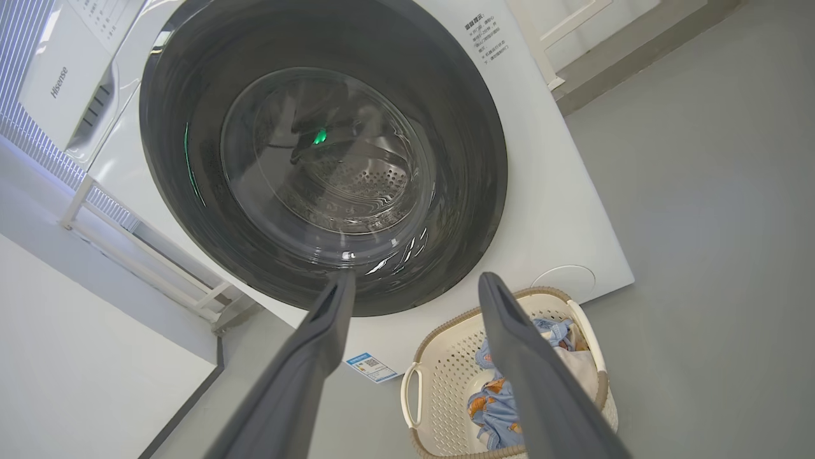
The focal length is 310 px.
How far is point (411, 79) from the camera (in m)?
0.326
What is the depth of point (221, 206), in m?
0.460
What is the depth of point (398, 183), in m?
0.472
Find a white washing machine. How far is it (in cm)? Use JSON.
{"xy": [326, 136], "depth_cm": 43.5}
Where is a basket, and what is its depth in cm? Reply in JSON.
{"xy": [446, 368], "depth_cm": 56.6}
